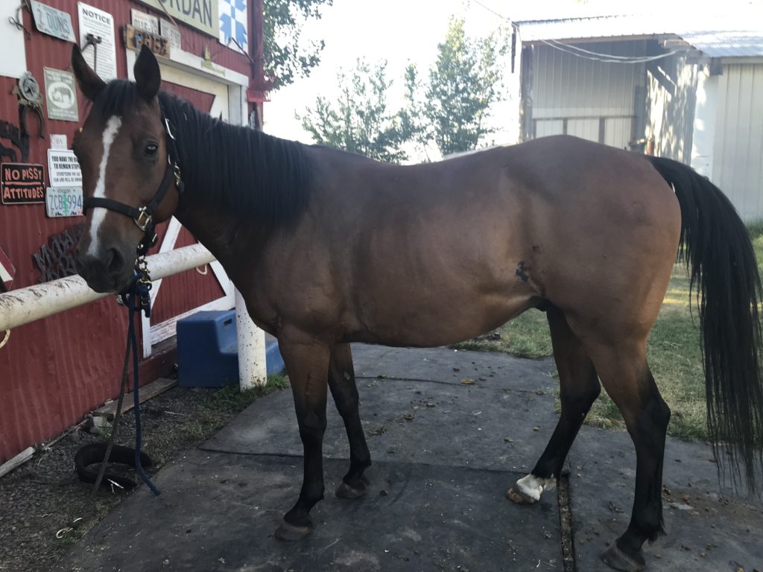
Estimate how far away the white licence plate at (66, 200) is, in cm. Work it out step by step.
Opposite edges: (45, 202), (82, 202)
Actual span ≈ 22.9 cm
Apparent span = 82 - 45 = 37 px
Focal length ≈ 550 px
Distance from the camera = focal length · actual span / apparent span = 550 · 22.9 / 37 = 340.4 cm
